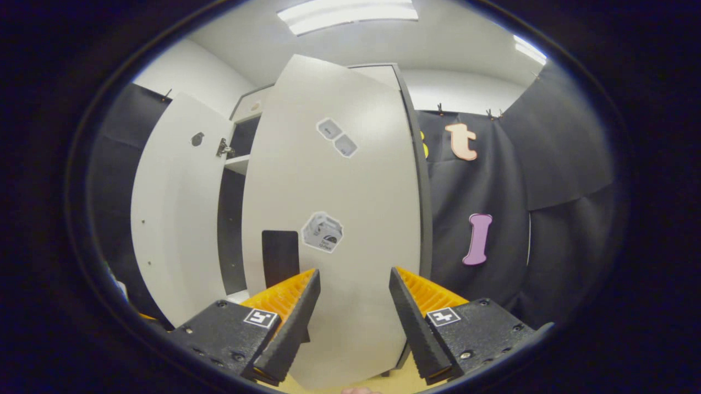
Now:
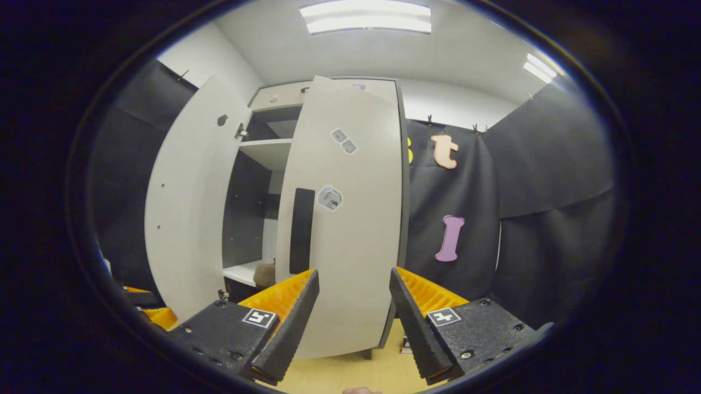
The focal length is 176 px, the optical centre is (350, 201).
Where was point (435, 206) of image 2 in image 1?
[459, 205]
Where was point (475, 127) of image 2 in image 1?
[489, 113]
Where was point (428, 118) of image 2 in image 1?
[438, 106]
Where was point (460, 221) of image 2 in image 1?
[488, 219]
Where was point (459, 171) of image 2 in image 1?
[480, 162]
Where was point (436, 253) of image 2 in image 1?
[463, 257]
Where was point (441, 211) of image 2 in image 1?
[466, 209]
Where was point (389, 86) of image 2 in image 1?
[386, 71]
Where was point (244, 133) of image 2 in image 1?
[227, 149]
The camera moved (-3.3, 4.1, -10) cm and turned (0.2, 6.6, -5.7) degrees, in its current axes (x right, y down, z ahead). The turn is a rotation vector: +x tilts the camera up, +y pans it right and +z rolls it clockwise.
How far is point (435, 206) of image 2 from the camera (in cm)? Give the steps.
Match in image 1: (459, 205)
Lens distortion: too large to triangulate
Depth ≈ 90.3 cm
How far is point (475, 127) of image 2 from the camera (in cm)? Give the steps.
Match in image 1: (489, 113)
Lens distortion: too large to triangulate
Depth ≈ 95.7 cm
